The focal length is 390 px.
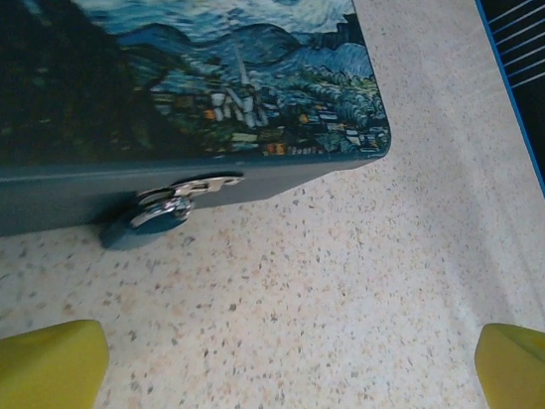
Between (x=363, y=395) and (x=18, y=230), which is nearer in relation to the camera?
(x=18, y=230)

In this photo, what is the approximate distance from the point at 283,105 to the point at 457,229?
0.274 meters

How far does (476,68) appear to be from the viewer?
0.482 m

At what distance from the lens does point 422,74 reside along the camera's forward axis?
37.0cm

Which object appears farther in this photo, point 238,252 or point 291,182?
point 238,252

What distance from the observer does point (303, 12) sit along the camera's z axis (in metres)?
0.140

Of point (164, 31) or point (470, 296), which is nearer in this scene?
point (164, 31)

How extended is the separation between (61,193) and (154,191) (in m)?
0.030

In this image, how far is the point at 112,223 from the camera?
147 mm

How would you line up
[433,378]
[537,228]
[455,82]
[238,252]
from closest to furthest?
[238,252] < [433,378] < [455,82] < [537,228]

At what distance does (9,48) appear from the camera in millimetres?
75

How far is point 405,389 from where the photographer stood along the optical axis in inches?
9.45

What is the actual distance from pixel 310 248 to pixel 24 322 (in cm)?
13.7

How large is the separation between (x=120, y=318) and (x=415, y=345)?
7.72 inches

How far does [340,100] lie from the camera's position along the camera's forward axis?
141 millimetres

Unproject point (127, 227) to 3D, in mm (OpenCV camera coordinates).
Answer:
(-48, 8, 131)

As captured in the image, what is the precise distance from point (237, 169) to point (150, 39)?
0.039 metres

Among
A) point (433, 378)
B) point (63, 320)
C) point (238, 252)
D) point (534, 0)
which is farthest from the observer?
point (534, 0)

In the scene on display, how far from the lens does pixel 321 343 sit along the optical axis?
0.674 feet

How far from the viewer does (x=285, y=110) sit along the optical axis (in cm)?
12.0

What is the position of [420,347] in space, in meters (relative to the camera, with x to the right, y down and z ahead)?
(0.101, 0.098, 0.260)

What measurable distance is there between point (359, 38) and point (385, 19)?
224 millimetres

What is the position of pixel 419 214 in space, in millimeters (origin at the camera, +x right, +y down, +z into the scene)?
(116, 8, 302)
